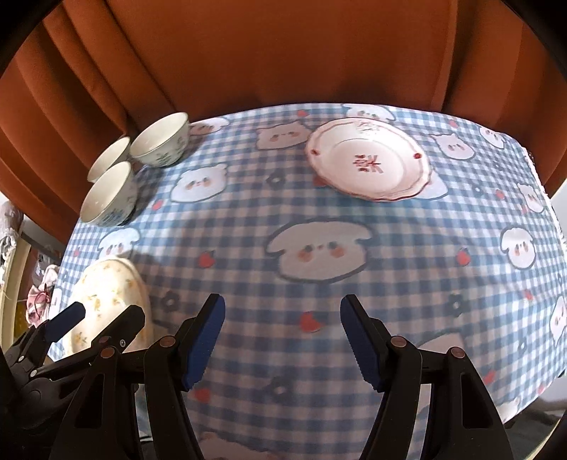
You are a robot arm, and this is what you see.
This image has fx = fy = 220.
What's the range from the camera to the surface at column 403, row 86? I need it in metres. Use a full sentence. The surface at column 403, row 86 lies at roughly 0.309 metres from the camera.
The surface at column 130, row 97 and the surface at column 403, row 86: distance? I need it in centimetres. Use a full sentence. The real-world distance between the surface at column 130, row 97 and the surface at column 403, row 86 is approximately 58.7 centimetres.
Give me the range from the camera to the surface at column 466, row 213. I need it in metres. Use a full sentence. The surface at column 466, row 213 appears at a camera distance of 0.233 metres.
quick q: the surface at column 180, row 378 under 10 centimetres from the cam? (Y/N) Y.
